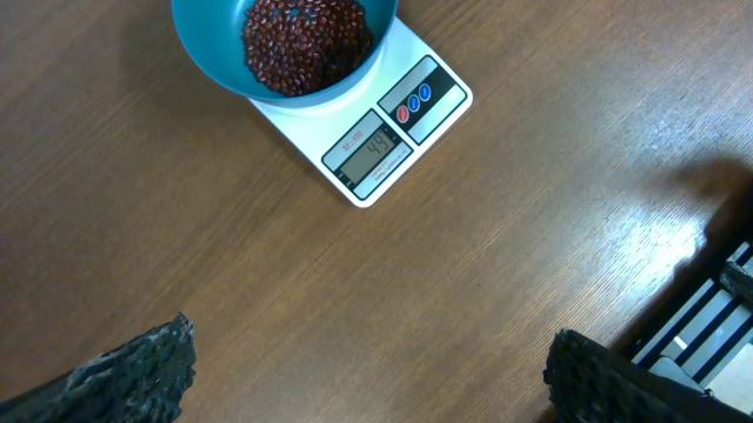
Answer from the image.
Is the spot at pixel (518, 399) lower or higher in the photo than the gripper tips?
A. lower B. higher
A.
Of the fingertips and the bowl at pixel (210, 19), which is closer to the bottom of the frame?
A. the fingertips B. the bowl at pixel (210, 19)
A.
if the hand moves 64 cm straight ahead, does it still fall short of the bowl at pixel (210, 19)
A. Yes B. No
B.
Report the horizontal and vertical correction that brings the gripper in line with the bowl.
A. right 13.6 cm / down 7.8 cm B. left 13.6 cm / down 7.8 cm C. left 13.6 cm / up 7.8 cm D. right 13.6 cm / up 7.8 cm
C.
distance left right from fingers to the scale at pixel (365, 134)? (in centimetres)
Left 1.1 cm.
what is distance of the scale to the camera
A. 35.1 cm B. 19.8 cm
A.
